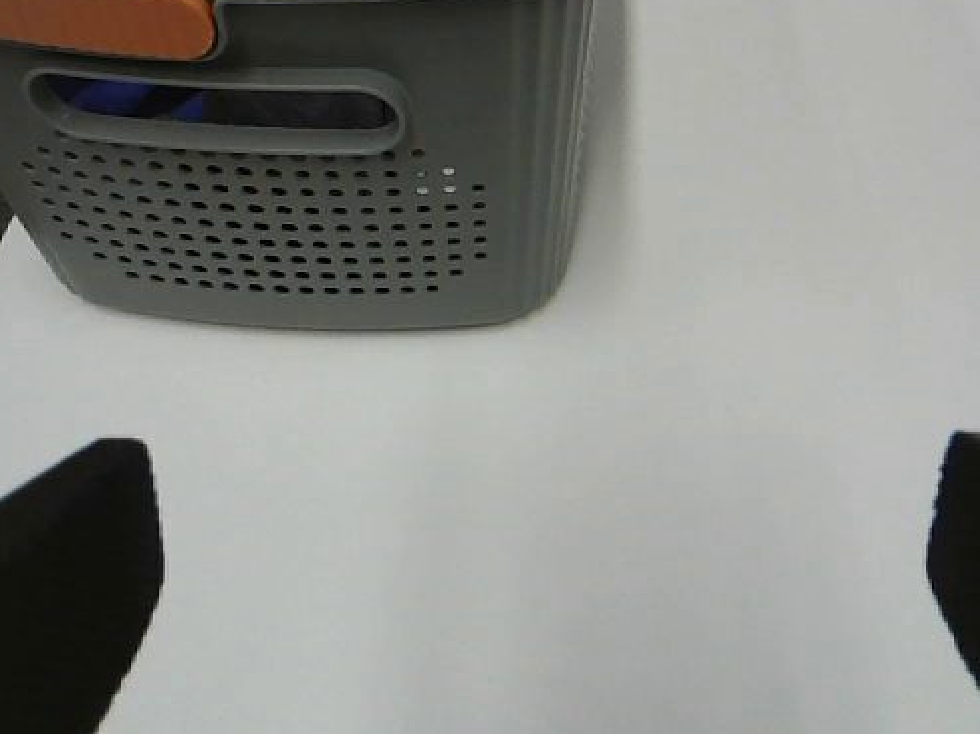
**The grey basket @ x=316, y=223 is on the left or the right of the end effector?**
Left, no doubt.

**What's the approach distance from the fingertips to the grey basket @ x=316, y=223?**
Roughly 24.2 cm ahead of the tips.

